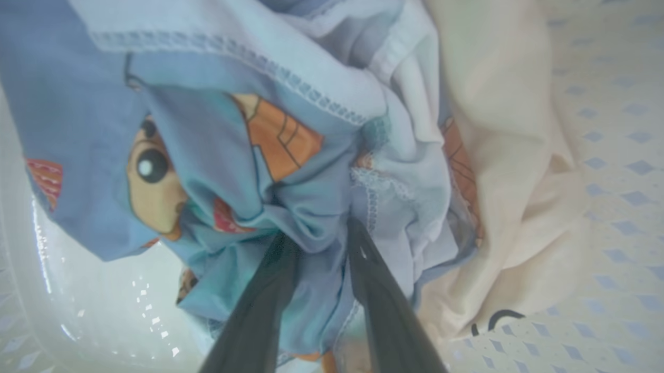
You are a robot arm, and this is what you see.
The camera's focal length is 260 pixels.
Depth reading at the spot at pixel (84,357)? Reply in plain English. The estimated depth of the spot at pixel (84,357) from the camera is 13.0 cm.
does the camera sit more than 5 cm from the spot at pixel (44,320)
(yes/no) Yes.
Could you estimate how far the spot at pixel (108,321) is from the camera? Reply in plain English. The estimated depth of the spot at pixel (108,321) from the camera is 13.2 cm.
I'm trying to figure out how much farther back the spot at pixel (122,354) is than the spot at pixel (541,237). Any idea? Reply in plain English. The distance from the camera to the spot at pixel (122,354) exceeds that to the spot at pixel (541,237) by 2.6 cm.
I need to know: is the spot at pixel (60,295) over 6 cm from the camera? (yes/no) Yes.
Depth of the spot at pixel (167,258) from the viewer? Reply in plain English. The distance from the camera to the spot at pixel (167,258) is 13.5 cm.
